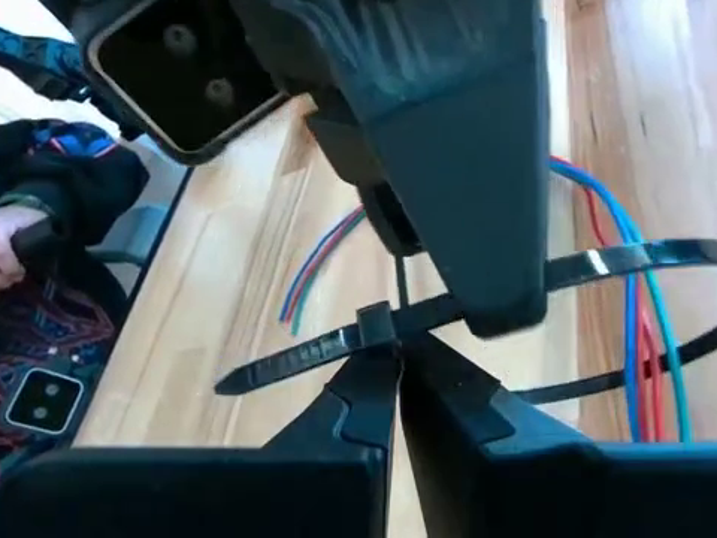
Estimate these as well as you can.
1. how far away is the spot at pixel <326, 286> from the camera in this shot
0.284 m
2. Find the depth of the spot at pixel <211, 184>.
0.469 m
3. In this picture, how far from the camera is the spot at pixel <525, 244>?
0.073 m
4. How much is the distance from the spot at pixel <50, 320> to the spot at pixel <127, 341>?
0.067 m
5. Tell me how far into the scene the spot at pixel <602, 431> sits, measured from the camera.
0.156 m
6. Checking: how far is the spot at pixel <50, 320> from my camera right now?
0.411 m
7. distance camera the spot at pixel <127, 341>
0.416 m
